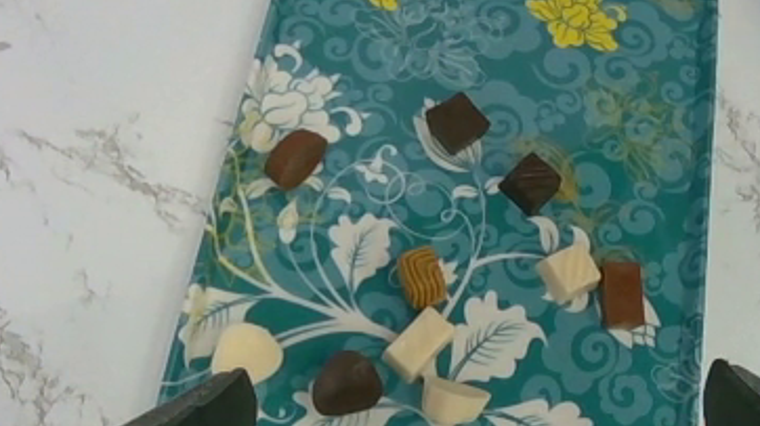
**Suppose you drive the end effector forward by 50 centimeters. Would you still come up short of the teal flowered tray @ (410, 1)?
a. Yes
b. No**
b

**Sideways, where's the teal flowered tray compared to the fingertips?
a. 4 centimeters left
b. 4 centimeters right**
a

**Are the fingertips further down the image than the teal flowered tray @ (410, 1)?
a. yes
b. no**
a

